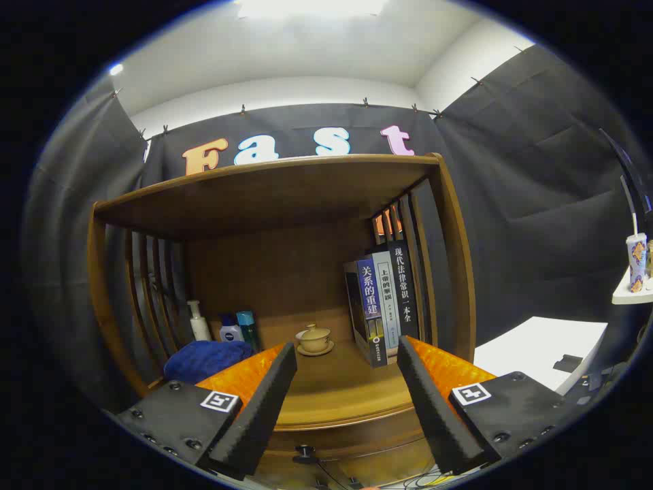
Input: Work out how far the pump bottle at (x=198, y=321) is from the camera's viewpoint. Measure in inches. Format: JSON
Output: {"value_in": 19.0}
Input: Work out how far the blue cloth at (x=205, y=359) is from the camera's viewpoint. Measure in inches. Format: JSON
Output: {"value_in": 13.8}
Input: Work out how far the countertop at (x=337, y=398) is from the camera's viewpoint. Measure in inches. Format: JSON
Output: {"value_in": 10.9}
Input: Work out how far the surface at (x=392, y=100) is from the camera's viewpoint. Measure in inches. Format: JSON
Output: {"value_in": 46.7}
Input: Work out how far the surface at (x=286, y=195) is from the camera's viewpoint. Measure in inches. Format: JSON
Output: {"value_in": 15.0}
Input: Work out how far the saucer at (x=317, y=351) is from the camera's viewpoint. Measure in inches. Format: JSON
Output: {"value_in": 18.7}
